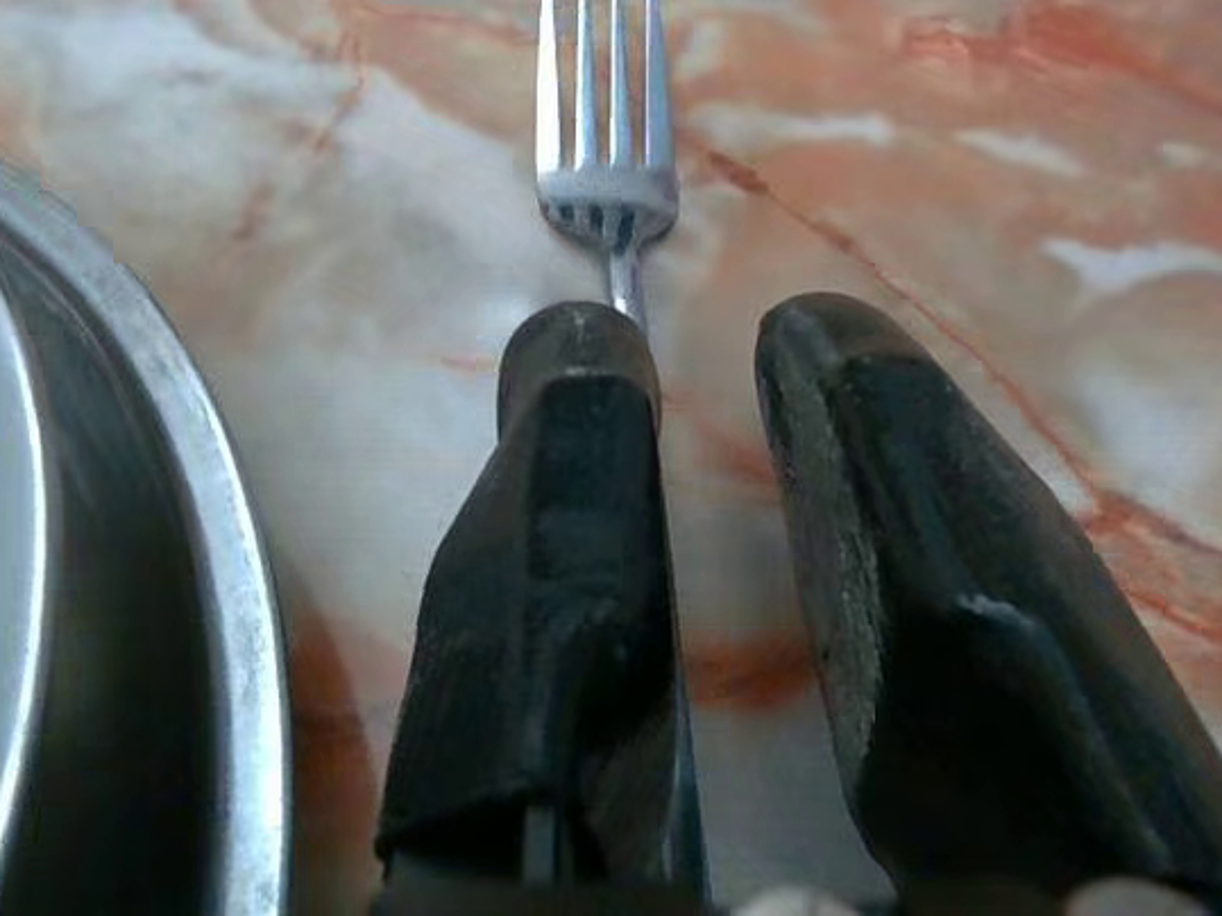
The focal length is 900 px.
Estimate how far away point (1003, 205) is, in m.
0.157
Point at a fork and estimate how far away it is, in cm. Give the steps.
Location: (617, 202)
Opposite edges: (538, 151), (672, 151)
Size in the image = 672 - 538 = 134 px
Physical size: about 2.2 cm
Depth = focal length * physical size / size in the image = 900 * 2.2 / 134 = 14.8 cm
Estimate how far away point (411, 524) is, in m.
0.113
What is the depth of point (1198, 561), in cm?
11.8
